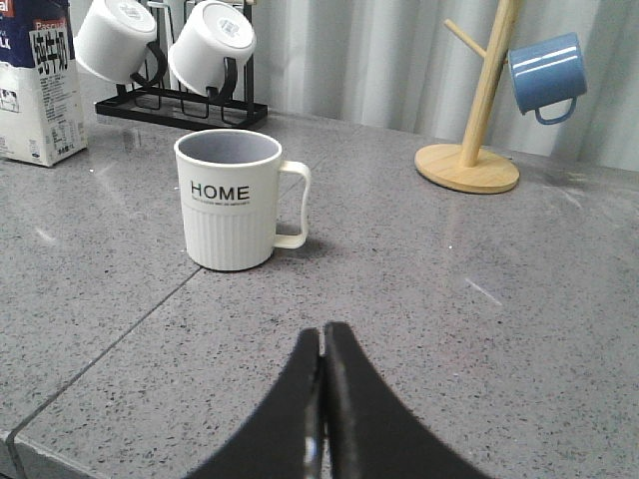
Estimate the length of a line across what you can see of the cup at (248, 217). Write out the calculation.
True size ~ 11.4 cm
Edges: (238, 130), (255, 266)
Apparent size = sqrt((255 - 238)**2 + (266 - 130)**2) = 137 px
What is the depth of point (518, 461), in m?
0.271
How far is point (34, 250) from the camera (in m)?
0.413
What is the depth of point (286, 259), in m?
0.424
